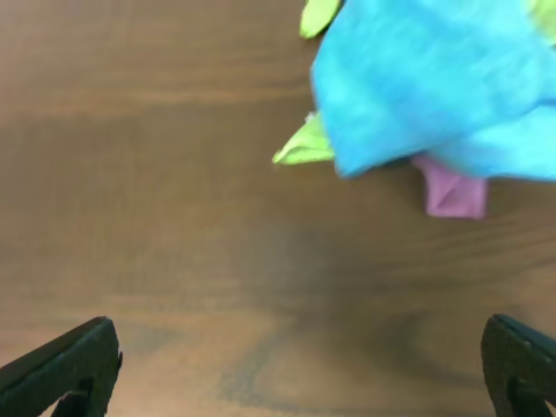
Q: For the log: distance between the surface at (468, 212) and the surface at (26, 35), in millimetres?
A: 422 mm
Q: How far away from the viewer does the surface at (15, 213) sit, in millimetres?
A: 279 mm
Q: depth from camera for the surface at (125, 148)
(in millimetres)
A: 299 mm
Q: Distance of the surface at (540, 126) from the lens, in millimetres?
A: 241 mm
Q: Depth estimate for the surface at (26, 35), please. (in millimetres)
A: 363 mm
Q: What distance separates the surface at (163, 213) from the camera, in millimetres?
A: 272 mm
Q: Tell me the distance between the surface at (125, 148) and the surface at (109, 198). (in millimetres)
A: 44 mm
